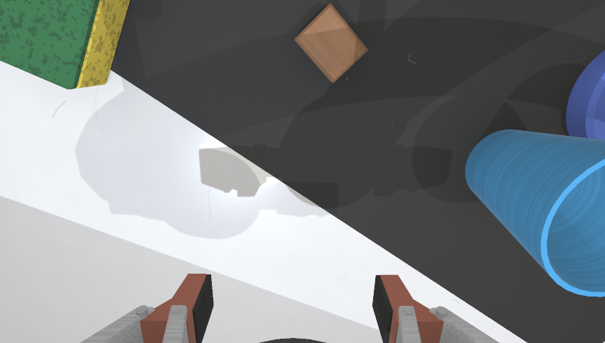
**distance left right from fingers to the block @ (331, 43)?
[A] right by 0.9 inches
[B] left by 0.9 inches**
A

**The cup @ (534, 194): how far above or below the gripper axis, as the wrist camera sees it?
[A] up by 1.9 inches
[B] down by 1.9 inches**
A

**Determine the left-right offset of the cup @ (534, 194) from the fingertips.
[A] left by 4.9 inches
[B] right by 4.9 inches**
B

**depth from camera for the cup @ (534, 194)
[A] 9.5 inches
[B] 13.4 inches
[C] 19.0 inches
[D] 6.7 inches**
D

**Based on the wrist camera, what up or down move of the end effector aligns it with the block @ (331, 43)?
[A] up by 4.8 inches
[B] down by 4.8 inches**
A

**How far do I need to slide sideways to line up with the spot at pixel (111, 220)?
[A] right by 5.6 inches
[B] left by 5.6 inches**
B

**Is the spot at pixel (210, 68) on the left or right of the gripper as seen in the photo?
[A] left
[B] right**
A

